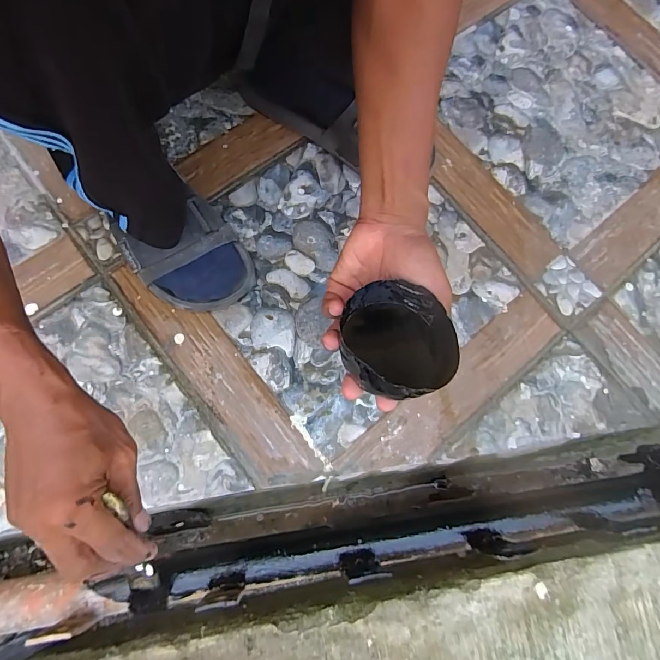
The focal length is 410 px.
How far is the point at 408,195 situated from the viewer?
322 millimetres

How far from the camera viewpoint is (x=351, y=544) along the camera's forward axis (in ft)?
1.329

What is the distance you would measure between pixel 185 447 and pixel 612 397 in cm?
49.9

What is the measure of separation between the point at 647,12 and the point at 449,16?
0.620 m

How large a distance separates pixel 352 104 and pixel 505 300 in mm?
298

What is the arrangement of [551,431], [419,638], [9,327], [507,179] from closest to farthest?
[9,327]
[419,638]
[551,431]
[507,179]

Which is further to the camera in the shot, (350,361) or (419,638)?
(419,638)

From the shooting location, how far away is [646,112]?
1.957ft

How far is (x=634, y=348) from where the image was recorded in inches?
20.51

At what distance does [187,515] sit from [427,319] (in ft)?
1.173

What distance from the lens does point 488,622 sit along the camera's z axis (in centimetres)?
44.5

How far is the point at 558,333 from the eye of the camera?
512 millimetres

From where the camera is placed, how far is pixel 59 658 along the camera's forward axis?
40.4cm

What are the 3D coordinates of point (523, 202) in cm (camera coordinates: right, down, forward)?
(25.6, -17.2, 54.3)

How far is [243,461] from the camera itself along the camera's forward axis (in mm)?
444

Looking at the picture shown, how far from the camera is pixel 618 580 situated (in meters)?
0.472

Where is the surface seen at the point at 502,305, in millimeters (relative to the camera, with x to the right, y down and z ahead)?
(213, -32, 513)

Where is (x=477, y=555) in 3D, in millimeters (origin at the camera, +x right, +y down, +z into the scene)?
(169, 258, 493)

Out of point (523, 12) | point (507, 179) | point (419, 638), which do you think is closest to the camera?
point (419, 638)

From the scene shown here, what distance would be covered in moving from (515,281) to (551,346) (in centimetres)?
8.9

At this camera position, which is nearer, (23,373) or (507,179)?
(23,373)

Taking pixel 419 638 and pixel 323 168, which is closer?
pixel 419 638

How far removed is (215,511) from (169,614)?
0.358 ft
